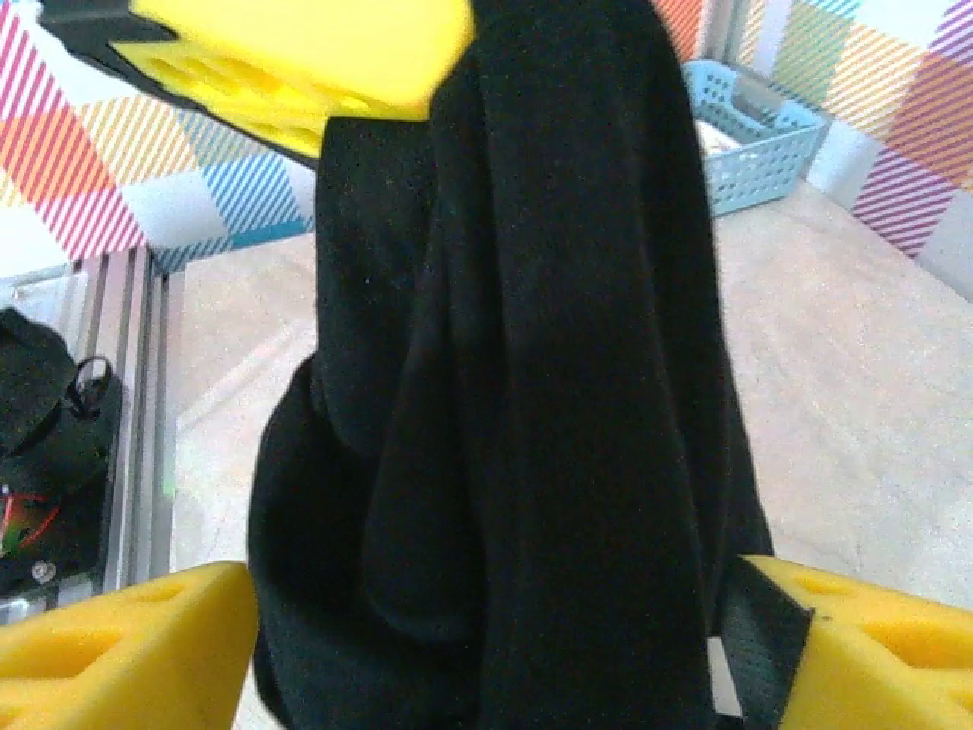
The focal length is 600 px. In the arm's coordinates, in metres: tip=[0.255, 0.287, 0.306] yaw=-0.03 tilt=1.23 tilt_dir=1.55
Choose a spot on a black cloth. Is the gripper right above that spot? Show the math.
Black cloth: pixel (532, 382)
Going straight down, the gripper lands at: (489, 592)
Error right in the picture ~ 0.006 m
Error up in the picture ~ 0.006 m
Picture right, in the arm's axes = (cos(yaw), sin(yaw)) = (cos(-0.03), sin(-0.03)) = (1.000, -0.030)
Picture up, in the arm's axes = (-sin(yaw), cos(yaw)) = (0.030, 1.000)
Move = error right * picture right + error up * picture up = 0.006 * (1.000, -0.030) + 0.006 * (0.030, 1.000) = (0.006, 0.006) m
New position = tip + move = (0.255, 0.287) + (0.006, 0.006) = (0.261, 0.293) m
Length of the move = sqrt(0.006**2 + 0.006**2) = 0.008 m
Lined up (within 0.02 m)? 0.008 < 0.02, so yes
